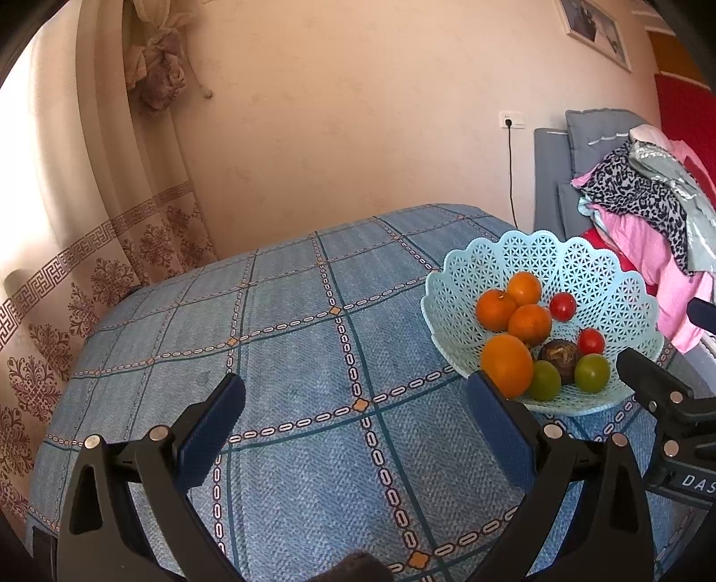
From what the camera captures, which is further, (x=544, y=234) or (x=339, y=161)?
(x=339, y=161)

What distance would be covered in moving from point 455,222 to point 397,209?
80.2cm

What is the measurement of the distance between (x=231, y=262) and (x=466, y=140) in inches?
45.24

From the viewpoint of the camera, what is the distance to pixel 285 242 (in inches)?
21.05

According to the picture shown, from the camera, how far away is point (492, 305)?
8.55 inches

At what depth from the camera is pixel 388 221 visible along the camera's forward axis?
1.649ft

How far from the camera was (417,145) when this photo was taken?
104.8 centimetres

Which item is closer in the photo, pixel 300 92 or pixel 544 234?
pixel 544 234

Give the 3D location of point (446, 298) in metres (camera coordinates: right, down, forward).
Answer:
(0.082, 0.002, 0.238)

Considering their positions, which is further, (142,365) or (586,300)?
(142,365)

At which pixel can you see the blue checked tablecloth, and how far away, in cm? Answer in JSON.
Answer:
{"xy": [277, 340], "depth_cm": 28.8}

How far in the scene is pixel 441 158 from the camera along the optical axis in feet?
3.586

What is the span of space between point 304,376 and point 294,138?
1.021m

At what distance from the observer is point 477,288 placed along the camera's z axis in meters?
0.258

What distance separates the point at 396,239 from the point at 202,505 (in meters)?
0.421

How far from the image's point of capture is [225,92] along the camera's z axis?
783 mm

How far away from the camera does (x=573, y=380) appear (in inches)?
5.89

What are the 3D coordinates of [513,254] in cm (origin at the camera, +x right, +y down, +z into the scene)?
(17.2, -4.5, 26.1)
